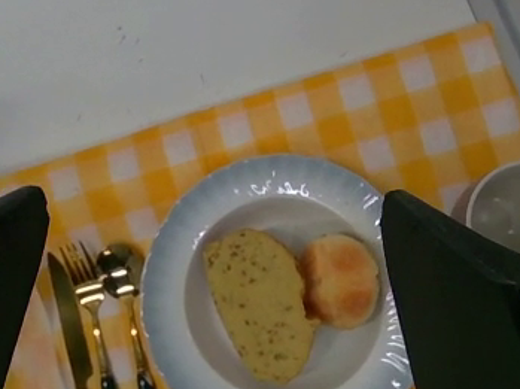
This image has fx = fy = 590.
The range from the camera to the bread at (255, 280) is 41.4 cm.
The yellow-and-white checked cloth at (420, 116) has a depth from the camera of 45.8 cm.
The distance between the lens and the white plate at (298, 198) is 44.5 cm.
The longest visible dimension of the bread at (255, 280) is 10.6 cm.
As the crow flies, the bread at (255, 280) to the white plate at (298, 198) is 7.1 cm.
